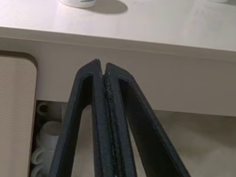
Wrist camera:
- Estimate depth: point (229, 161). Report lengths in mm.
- 808 millimetres
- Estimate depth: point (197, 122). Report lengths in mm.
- 853 millimetres
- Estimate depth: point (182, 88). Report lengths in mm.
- 546 millimetres
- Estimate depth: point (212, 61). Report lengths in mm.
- 524 millimetres
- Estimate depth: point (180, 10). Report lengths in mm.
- 615 millimetres
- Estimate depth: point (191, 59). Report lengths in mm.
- 519 millimetres
